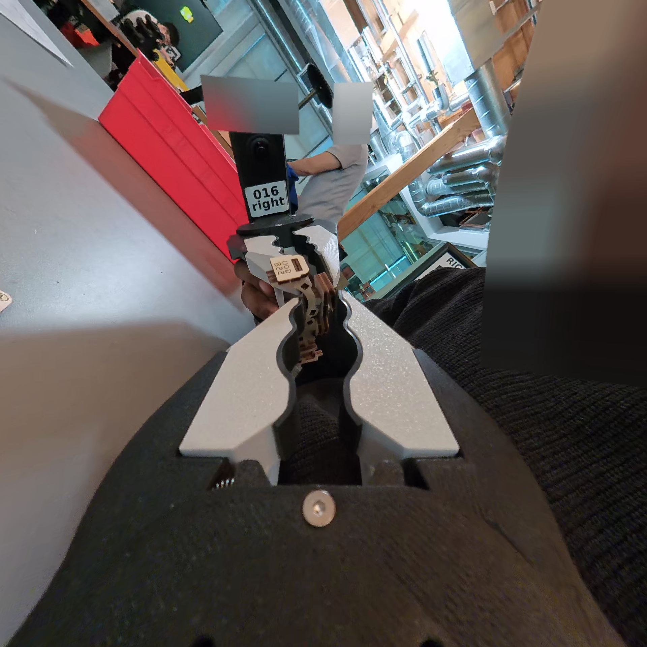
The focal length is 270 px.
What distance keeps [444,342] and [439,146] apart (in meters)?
3.191

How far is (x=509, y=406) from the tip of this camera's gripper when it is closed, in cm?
15.8

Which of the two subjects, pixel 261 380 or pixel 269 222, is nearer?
pixel 261 380

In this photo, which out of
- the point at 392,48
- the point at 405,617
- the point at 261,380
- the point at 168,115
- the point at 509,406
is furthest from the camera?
the point at 392,48

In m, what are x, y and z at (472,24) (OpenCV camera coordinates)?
(1.075, -2.149, 1.953)

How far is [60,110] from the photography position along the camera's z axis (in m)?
0.293

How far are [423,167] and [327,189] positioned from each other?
5.333 feet

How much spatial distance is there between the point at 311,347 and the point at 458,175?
3384mm

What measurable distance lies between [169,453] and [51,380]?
9.7 centimetres

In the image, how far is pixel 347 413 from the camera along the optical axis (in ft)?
0.245

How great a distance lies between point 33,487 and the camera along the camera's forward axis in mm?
91

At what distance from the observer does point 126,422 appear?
0.132 metres

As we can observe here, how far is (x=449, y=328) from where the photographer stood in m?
0.289

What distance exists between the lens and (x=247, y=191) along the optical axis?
252 millimetres

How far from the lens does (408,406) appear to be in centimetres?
7.4

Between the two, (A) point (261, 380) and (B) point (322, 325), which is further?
(B) point (322, 325)

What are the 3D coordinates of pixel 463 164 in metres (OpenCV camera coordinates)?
(1.352, -1.541, 2.628)

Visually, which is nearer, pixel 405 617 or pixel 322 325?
pixel 405 617

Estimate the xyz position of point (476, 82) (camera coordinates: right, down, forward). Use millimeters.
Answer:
(1219, -1921, 2165)

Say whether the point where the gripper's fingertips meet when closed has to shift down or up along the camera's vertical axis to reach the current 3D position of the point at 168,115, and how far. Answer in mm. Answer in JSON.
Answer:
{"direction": "up", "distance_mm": 262}

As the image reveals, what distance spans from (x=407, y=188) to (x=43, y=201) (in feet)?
14.896

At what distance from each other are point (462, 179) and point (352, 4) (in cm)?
315.5

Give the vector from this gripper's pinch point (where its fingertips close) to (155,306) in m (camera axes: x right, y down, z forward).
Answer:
(-0.129, 0.002, 0.057)

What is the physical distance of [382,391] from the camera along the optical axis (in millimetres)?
79

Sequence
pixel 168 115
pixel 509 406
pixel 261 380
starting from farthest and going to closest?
pixel 168 115 > pixel 509 406 > pixel 261 380

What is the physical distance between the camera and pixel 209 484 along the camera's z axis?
0.057 metres

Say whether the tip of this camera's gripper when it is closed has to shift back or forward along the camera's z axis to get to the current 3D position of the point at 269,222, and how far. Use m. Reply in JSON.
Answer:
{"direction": "forward", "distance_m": 0.100}
